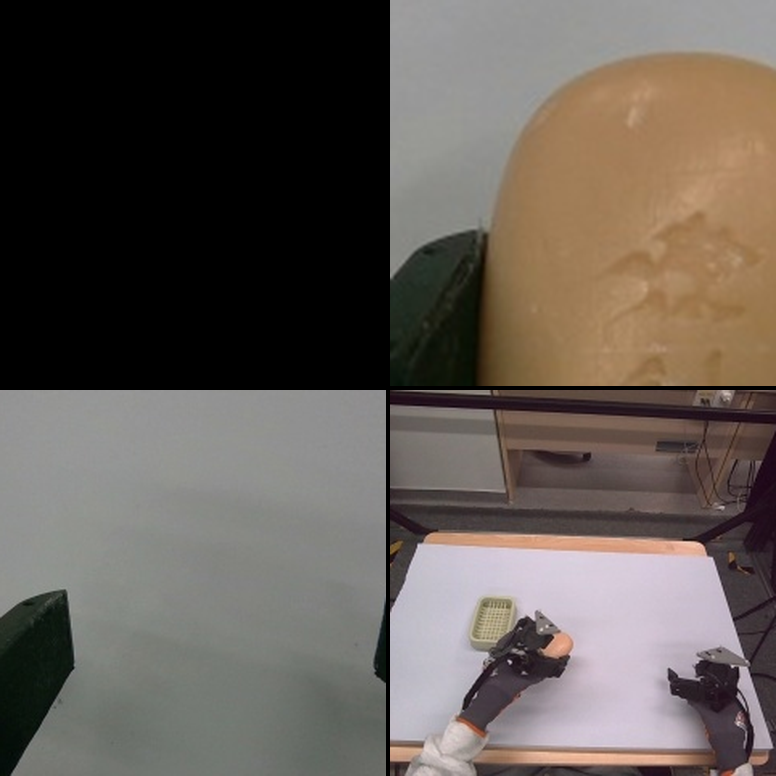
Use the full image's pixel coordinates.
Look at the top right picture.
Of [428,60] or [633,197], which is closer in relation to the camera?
[633,197]

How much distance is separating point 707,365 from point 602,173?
2.7 cm

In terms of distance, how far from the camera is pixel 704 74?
9.0 centimetres

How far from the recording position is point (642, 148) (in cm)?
8.3

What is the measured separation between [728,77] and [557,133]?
0.024 metres

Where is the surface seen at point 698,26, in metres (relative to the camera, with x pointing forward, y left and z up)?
(0.203, -0.035, 0.050)

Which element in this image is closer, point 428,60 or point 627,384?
point 627,384

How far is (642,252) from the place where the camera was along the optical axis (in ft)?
0.254

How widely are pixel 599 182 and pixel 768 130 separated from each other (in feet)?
0.074

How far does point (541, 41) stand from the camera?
205 millimetres

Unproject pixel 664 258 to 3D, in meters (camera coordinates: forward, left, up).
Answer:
(0.077, -0.010, -0.008)

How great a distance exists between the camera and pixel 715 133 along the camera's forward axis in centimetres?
8.4

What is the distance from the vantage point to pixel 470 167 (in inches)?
7.36

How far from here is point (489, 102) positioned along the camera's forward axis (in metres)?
0.196

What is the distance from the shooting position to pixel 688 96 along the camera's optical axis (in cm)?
8.7

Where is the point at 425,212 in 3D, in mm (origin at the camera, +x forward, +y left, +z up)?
(181, 42, -6)

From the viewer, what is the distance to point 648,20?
0.675 feet

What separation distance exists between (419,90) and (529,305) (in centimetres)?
13.4

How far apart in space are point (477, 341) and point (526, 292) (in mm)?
11

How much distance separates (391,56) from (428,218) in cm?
5.7

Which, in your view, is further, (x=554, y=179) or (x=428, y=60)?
(x=428, y=60)
